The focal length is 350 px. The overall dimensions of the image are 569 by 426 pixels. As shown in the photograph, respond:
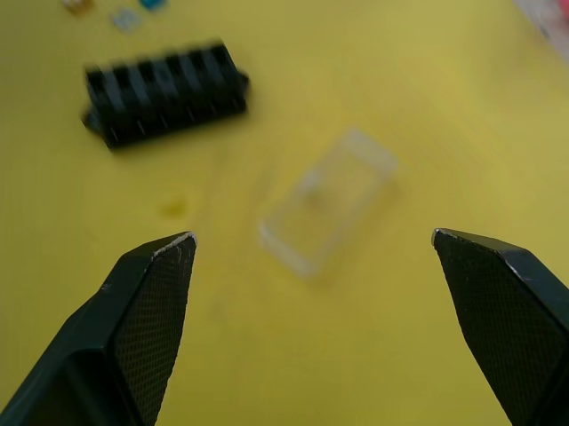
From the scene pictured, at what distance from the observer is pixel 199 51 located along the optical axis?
0.709ft

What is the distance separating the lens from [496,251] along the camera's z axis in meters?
0.07

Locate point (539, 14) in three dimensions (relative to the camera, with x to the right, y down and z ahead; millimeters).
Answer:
(231, -180, 310)

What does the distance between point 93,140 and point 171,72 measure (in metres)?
0.07

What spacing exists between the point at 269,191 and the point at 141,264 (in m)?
0.14

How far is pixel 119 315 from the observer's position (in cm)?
5.9

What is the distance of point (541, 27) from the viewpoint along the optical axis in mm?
305

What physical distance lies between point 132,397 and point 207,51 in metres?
0.21

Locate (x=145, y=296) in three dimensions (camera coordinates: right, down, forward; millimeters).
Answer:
(-27, 16, 66)

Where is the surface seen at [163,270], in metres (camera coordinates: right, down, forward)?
(-0.027, 0.013, 0.076)

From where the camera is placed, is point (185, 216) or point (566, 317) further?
point (185, 216)

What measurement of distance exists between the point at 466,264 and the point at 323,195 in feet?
0.41

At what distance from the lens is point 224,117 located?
22.6cm

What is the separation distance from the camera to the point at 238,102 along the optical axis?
22.2 cm

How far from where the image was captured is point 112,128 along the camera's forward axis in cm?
19.9

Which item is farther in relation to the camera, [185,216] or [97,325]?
[185,216]

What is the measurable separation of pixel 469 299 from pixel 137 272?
78 mm

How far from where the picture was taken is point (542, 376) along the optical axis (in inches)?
2.42

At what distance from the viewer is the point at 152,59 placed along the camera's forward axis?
0.685 feet

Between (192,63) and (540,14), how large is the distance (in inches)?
12.54
